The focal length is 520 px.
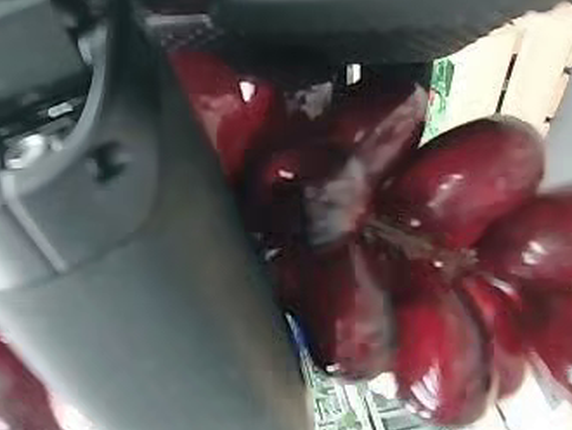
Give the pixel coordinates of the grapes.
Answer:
(507, 257)

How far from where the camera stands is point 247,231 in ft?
0.240

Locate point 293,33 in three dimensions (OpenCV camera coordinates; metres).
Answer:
(0.001, -0.024, 0.069)

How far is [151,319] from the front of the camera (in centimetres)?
5.9

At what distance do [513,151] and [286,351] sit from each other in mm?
56

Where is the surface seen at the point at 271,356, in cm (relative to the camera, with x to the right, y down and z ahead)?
(-0.2, 2.0, 7.5)

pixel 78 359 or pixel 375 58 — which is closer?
pixel 78 359

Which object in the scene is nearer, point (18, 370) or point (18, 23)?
point (18, 23)

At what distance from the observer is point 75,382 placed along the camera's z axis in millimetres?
61

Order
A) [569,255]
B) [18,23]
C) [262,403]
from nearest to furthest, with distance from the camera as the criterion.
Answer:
[18,23] < [262,403] < [569,255]

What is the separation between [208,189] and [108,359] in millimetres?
23

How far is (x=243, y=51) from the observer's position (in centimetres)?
8.0

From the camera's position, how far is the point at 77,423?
0.277ft

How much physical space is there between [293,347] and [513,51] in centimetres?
56.8

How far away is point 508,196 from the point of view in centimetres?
10.1

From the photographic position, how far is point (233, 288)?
6.6 centimetres

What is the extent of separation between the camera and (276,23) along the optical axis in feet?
0.214
